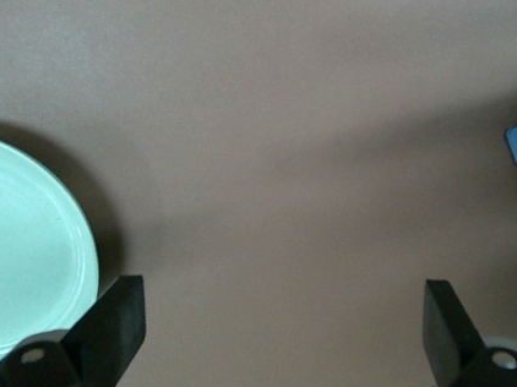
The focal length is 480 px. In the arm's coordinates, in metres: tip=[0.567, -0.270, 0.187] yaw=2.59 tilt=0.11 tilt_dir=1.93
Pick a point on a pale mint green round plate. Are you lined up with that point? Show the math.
Pale mint green round plate: at (21, 278)
Spot straight below the gripper: (279, 168)
Offset right in the picture ≈ -0.193 m
Offset up in the picture ≈ -0.077 m
Picture right, in the arm's axes = (cos(yaw), sin(yaw)) = (cos(2.59), sin(2.59)) = (-0.852, 0.524)
Picture up, in the arm's axes = (-sin(yaw), cos(yaw)) = (-0.524, -0.852)
Move = offset right × picture right + offset up × picture up = -0.193 × (-0.852, 0.524) + (-0.077) × (-0.524, -0.852) = (0.205, -0.036) m
Target = tip + move = (0.567, -0.270) + (0.205, -0.036) = (0.772, -0.306) m
Distance to move = √(0.205² + (-0.036)²) = 0.208 m
Lined up (within 0.02 m)? 0.208 ≥ 0.02, so no
